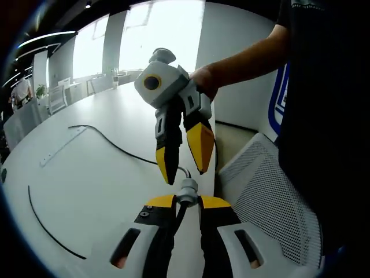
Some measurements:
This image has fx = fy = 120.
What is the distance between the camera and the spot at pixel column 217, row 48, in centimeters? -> The camera is 174.4 centimeters from the spot at pixel column 217, row 48.
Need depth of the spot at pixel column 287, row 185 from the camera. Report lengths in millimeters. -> That's 147 millimeters.
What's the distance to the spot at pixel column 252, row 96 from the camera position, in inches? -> The camera is 77.5 inches from the spot at pixel column 252, row 96.
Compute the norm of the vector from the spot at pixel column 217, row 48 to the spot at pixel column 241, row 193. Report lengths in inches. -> Around 94.4 inches.
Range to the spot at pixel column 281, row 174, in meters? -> The depth is 0.169 meters.
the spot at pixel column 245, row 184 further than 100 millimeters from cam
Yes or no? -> yes
